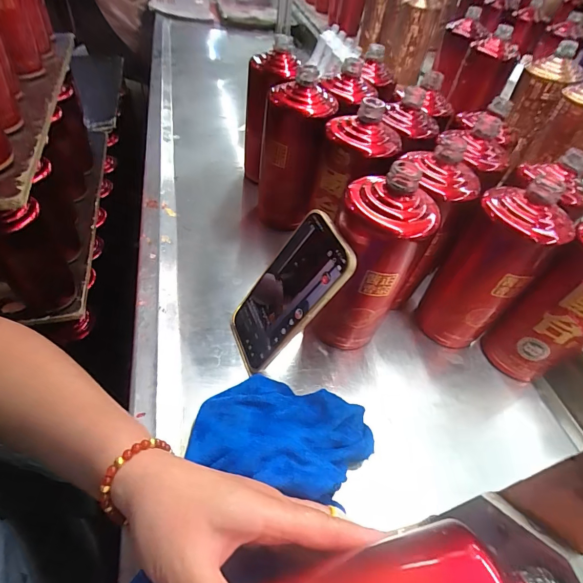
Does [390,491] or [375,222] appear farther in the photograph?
[390,491]

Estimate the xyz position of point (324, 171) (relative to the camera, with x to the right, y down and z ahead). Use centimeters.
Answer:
(3.6, -13.2, 40.7)

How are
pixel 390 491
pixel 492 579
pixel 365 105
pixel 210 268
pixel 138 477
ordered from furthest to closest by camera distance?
1. pixel 210 268
2. pixel 365 105
3. pixel 390 491
4. pixel 138 477
5. pixel 492 579

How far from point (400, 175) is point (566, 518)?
0.242 meters

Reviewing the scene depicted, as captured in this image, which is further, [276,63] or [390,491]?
[276,63]

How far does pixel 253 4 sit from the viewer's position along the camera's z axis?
3.163 feet

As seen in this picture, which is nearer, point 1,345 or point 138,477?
point 138,477

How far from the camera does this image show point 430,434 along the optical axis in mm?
359

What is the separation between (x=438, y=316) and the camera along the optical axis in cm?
42.6

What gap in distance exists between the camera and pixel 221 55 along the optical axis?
3.110 feet

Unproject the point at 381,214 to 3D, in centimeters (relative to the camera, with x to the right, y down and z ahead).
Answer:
(7.3, -6.2, 29.9)

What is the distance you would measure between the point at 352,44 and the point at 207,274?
72.9cm

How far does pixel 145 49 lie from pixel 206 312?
1057 millimetres

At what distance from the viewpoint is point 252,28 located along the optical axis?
921 mm

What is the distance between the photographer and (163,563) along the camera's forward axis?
0.186 meters

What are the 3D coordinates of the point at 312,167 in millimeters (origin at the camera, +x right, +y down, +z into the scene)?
(25, -146, 435)

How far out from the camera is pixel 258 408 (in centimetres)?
31.3

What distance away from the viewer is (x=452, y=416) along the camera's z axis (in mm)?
377

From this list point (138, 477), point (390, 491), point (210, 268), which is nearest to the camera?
point (138, 477)

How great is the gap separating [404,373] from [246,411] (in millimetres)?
184

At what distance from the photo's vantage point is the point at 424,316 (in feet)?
1.466

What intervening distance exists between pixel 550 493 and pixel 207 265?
389 millimetres

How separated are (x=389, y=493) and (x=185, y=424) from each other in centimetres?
19.2
